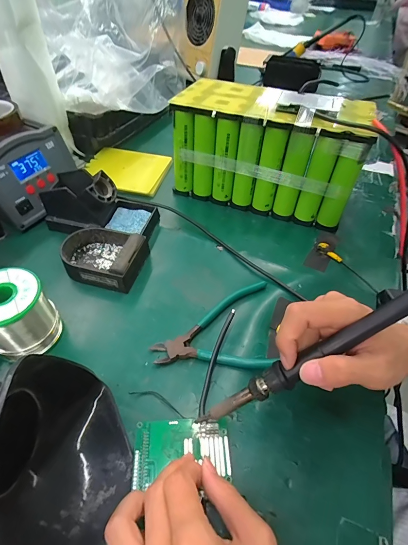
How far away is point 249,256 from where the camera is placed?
0.42 m

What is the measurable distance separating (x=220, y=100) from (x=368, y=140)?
205 millimetres

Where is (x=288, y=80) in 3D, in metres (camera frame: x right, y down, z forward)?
(0.264, -0.601, 0.947)

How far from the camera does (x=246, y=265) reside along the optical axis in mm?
409

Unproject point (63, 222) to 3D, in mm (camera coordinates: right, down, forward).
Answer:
(-202, -71, 434)

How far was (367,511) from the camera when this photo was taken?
24.1cm

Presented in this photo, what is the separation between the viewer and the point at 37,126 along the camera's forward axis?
1.468 ft

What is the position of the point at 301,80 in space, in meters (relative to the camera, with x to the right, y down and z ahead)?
(0.297, -0.584, 0.923)

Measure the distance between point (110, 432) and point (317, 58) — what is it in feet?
5.02

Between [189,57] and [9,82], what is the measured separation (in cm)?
50.0

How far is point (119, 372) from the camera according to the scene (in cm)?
30.9

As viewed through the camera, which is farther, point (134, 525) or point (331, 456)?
point (331, 456)

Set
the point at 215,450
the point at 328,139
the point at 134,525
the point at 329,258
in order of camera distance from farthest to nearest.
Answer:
the point at 329,258 > the point at 328,139 > the point at 215,450 > the point at 134,525

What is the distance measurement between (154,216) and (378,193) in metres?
0.40

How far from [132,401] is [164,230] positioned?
0.815 ft

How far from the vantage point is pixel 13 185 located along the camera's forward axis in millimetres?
415

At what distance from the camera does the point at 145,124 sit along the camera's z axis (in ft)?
2.35

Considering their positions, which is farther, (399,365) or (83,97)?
(83,97)

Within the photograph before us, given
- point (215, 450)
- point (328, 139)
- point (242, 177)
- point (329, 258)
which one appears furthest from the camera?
point (242, 177)

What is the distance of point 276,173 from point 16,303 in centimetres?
35.5

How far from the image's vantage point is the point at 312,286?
1.252ft

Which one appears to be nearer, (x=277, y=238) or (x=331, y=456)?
(x=331, y=456)

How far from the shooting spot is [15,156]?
0.41m
